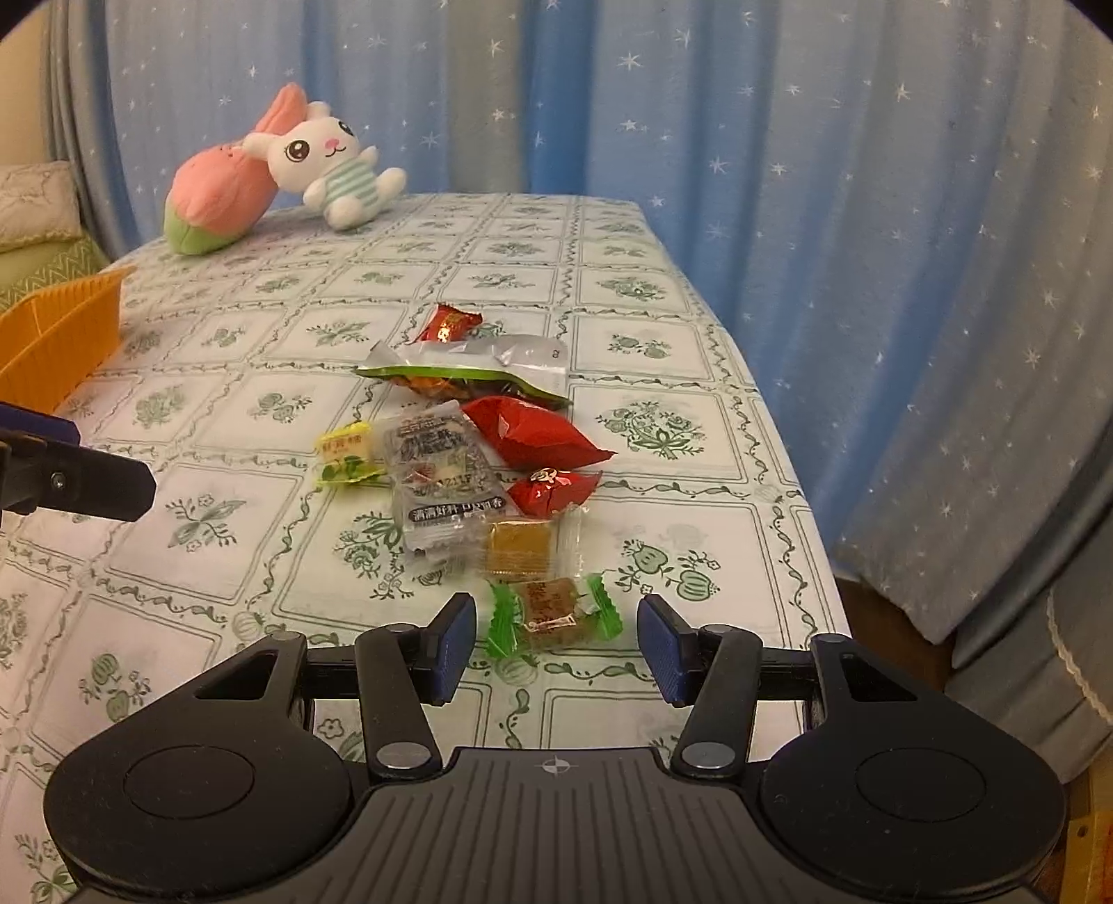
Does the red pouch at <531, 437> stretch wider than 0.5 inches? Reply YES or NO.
YES.

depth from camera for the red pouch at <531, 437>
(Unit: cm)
Maybe 20.8 centimetres.

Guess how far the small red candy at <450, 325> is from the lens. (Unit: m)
Maybe 0.302 metres.

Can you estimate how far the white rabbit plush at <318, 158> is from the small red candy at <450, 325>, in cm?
I'd say 37.1 centimetres.

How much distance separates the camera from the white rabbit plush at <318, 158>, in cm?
45.9 centimetres or so.

